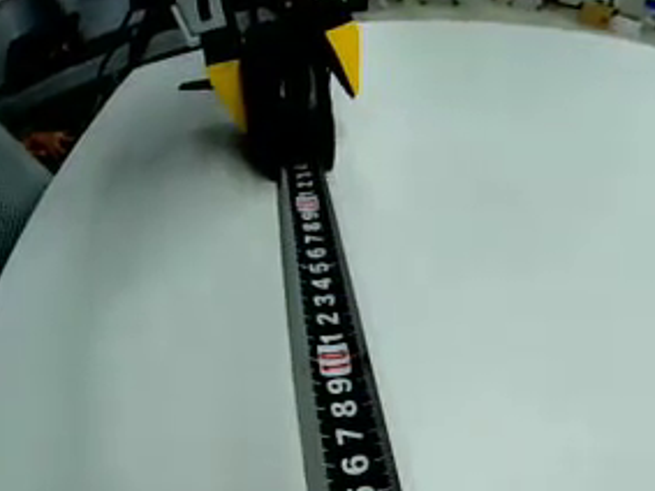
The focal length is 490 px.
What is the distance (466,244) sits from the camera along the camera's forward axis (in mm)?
212

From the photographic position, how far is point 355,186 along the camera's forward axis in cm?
25.3

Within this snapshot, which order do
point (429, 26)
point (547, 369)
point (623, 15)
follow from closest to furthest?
1. point (547, 369)
2. point (429, 26)
3. point (623, 15)

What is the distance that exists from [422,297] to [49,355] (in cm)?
16.6

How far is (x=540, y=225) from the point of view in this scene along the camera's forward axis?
0.219 meters

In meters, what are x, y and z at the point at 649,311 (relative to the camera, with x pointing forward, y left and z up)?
(0.174, -0.134, -0.020)

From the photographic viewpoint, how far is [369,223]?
0.229 meters

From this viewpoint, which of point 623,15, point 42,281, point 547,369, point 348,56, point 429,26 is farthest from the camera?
point 623,15

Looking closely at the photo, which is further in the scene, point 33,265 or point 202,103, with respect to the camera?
point 202,103

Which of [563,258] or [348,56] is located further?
[348,56]

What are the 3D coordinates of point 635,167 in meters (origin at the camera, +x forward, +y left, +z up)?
(0.259, -0.182, 0.060)

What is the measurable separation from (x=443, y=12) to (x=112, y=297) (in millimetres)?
3784

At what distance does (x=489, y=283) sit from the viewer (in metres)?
0.193

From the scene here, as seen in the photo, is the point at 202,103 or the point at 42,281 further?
the point at 202,103

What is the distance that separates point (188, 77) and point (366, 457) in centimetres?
45.8

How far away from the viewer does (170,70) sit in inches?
20.84

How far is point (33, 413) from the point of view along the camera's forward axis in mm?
172

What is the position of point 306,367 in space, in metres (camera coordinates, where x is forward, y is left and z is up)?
(0.166, 0.007, -0.042)

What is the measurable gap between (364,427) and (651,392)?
108mm

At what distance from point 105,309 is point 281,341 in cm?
9.1

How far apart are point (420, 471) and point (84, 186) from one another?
285mm

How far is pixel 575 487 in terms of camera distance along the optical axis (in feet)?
0.407

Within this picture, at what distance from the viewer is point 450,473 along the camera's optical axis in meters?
0.134
